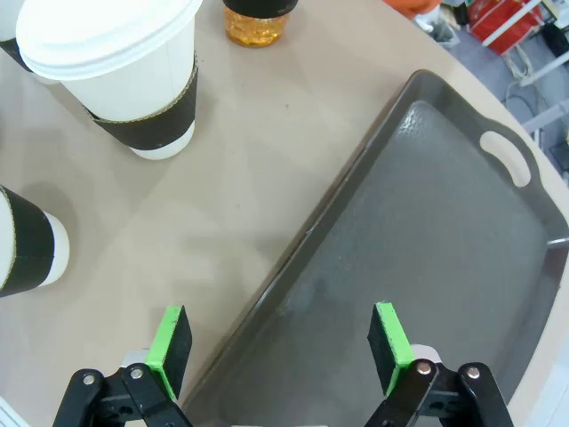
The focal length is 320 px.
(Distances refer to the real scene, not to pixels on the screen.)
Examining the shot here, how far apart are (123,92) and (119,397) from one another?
122mm

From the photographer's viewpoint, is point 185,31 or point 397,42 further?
point 397,42

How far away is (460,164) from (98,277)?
1.145ft

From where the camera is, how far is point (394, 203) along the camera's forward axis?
10.64 inches

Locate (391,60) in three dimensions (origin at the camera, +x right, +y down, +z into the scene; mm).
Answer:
(111, -169, 296)

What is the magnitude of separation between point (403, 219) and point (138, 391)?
0.810ft

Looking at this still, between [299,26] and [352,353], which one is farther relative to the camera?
[299,26]

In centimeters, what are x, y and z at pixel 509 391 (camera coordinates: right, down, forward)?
(24.6, 18.7, 25.5)

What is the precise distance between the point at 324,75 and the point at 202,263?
0.20m

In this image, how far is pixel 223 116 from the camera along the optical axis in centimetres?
25.7

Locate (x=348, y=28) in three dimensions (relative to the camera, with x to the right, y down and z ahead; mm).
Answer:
(67, -203, 293)

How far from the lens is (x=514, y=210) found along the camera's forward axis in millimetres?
300

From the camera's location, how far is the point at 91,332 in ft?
0.71

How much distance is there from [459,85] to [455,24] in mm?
1691

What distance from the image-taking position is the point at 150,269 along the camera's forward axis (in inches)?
9.17

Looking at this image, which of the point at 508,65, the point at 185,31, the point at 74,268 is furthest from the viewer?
the point at 508,65

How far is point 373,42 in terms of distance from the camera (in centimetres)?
29.5

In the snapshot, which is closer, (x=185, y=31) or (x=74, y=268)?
(x=185, y=31)

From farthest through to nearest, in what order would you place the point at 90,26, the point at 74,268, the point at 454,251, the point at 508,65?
the point at 508,65 > the point at 454,251 > the point at 74,268 > the point at 90,26

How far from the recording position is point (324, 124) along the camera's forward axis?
0.27 metres

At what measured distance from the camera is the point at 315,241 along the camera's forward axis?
245 mm

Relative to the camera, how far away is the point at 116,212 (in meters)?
0.23

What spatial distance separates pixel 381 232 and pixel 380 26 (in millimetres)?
230
